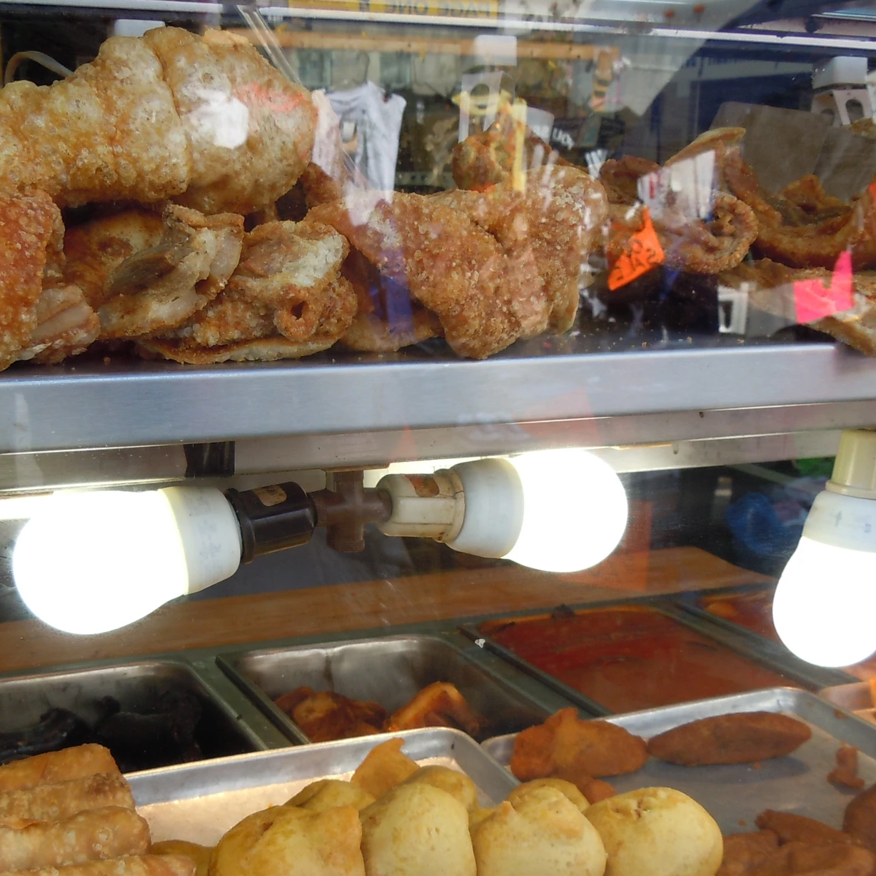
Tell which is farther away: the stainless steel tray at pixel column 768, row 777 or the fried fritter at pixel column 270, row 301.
stainless steel tray
